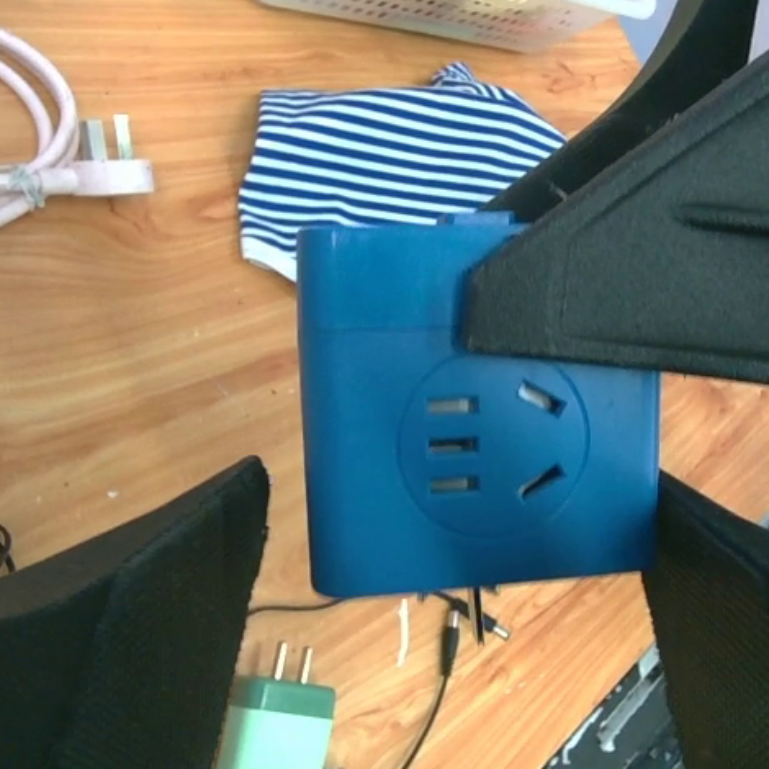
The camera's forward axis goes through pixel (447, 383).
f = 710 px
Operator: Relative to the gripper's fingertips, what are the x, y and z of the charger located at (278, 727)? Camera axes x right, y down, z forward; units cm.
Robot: (-7.0, 12.5, 14.4)
